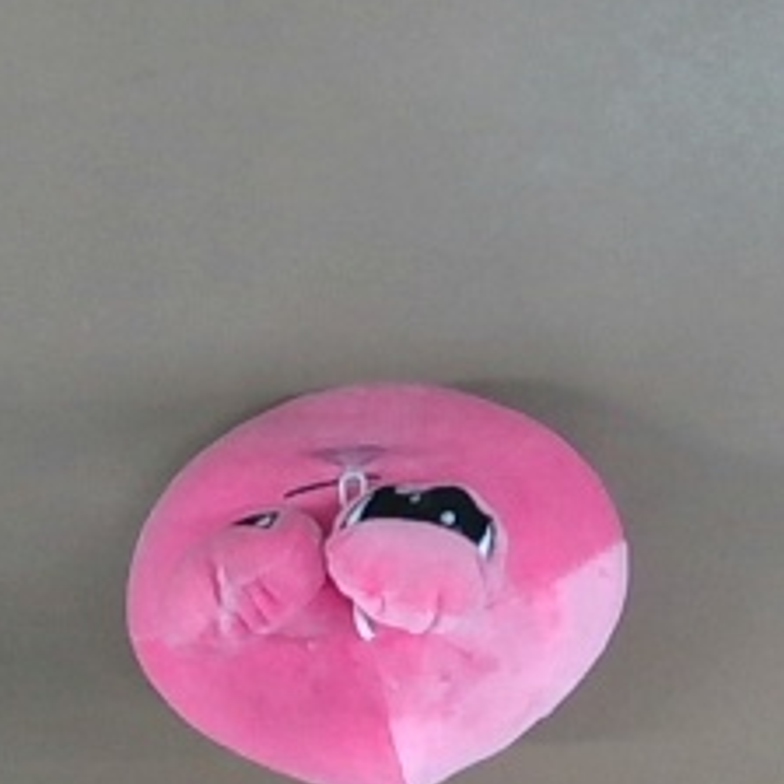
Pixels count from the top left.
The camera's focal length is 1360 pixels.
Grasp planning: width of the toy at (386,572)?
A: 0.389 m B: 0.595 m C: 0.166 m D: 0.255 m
C
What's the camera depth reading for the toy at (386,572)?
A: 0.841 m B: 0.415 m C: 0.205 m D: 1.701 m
B
